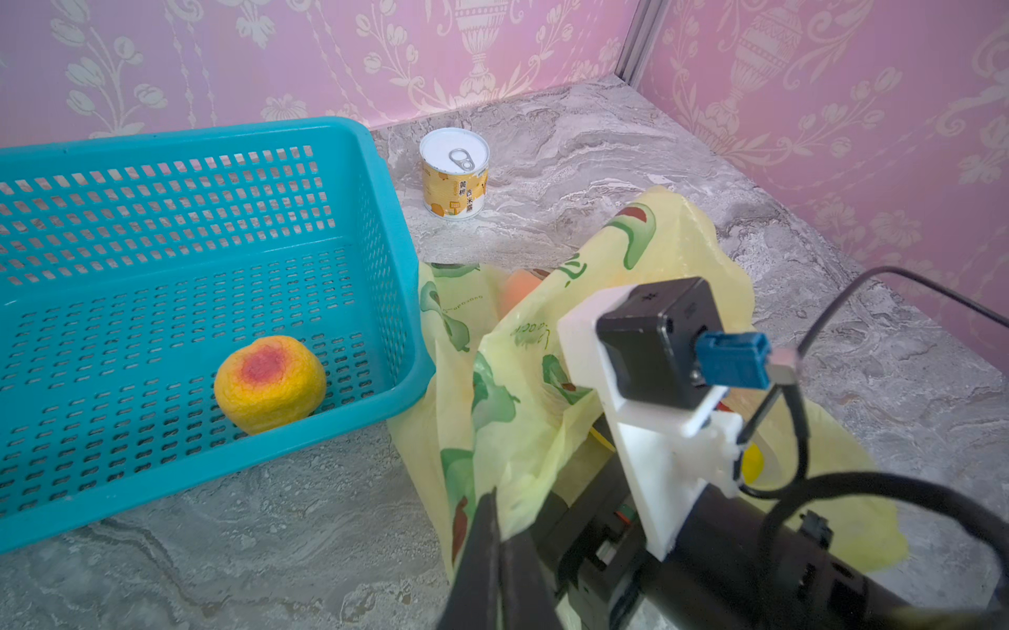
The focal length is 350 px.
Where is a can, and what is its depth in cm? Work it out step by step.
Pixel: (453, 149)
Edges: (423, 173), (487, 173)
Size in the image = 487 − 423 = 64 px
True size ≈ 6.8 cm
Distance = focal length × true size ÷ size in the image = 350 × 6.8 ÷ 64 = 37.2 cm
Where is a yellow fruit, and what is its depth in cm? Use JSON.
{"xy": [271, 379], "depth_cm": 23.4}
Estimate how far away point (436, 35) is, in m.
0.47
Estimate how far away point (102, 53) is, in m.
0.33
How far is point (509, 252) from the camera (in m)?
0.40
